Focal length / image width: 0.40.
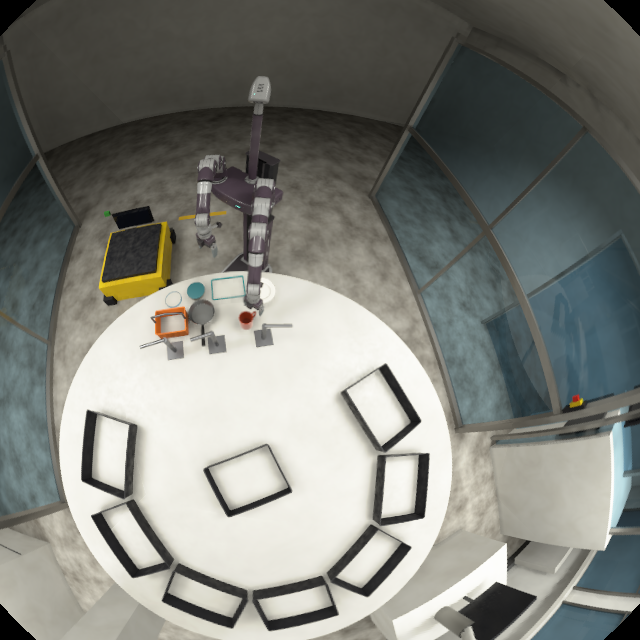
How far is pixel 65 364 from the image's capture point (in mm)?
1688

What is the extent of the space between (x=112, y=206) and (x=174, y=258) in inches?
60.64

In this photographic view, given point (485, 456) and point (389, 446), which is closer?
point (389, 446)

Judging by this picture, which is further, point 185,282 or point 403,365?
point 403,365

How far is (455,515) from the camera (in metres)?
2.028

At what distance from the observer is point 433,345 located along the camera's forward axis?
273.6cm

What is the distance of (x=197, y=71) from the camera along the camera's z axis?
9.588ft

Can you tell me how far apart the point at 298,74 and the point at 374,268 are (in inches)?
183.46

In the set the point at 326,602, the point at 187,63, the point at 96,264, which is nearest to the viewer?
the point at 326,602

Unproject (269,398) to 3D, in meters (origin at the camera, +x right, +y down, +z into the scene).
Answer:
(-0.271, 0.421, 1.321)

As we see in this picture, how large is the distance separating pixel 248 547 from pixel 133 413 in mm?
959

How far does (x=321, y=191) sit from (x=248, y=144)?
5.360 ft

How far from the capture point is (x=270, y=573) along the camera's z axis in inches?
35.85

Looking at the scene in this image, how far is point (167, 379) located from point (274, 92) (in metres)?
5.847

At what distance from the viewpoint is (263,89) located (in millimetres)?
815

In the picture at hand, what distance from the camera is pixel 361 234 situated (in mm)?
3152

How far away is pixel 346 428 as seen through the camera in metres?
1.352

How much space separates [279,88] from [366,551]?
6955 millimetres

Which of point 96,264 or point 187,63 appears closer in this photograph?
point 96,264

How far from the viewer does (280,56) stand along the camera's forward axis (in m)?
3.122

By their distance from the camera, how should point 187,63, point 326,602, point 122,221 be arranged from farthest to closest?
point 187,63, point 122,221, point 326,602

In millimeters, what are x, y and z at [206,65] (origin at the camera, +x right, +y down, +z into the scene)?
(-2192, -4916, 2868)

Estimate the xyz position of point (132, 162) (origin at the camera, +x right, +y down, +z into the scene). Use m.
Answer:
(-3.037, -2.551, 2.835)
